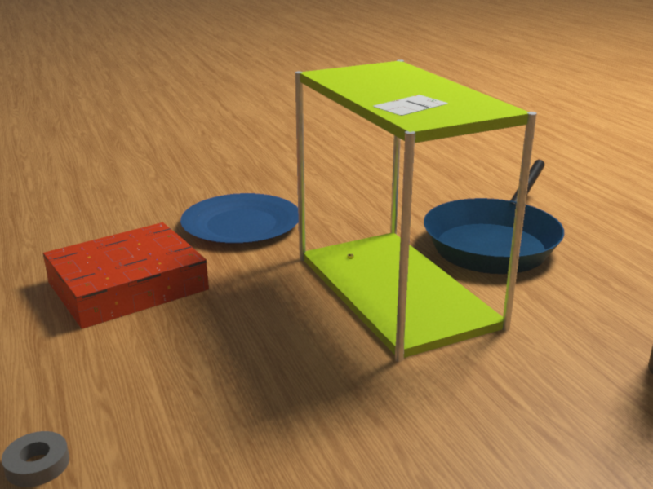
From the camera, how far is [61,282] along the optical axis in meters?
1.126

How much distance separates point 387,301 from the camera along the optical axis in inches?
44.58

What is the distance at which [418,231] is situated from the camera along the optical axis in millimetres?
1383

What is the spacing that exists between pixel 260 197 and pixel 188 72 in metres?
1.150

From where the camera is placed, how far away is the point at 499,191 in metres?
1.558

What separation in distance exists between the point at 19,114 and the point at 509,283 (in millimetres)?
1553

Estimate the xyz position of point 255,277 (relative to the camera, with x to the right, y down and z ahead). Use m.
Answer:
(-0.116, 0.054, 1.230)

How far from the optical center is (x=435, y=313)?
1.100 metres

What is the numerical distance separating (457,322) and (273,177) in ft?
2.243

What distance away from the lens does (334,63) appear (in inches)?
102.58

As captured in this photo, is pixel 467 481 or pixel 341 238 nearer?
pixel 467 481

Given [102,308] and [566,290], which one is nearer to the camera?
[102,308]

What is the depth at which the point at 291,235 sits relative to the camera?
1370 mm

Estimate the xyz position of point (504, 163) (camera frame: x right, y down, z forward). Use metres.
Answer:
(0.404, -0.185, 1.706)

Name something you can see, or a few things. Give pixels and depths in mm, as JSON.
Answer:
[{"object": "box", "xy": [125, 273], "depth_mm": 1128}]

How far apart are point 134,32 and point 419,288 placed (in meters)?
2.375

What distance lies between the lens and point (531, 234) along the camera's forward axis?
135.9 cm

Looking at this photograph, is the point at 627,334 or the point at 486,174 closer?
the point at 627,334
